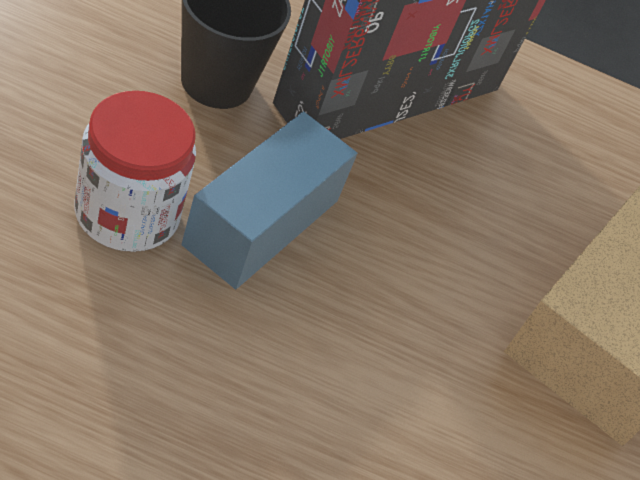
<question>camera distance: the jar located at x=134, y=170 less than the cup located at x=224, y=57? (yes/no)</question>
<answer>yes</answer>
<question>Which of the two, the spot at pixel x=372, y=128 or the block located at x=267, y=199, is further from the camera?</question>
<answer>the spot at pixel x=372, y=128</answer>
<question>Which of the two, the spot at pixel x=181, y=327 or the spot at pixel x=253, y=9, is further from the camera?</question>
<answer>the spot at pixel x=253, y=9</answer>
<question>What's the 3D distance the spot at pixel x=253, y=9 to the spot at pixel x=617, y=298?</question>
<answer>369 mm</answer>
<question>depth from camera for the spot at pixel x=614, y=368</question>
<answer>775 mm</answer>
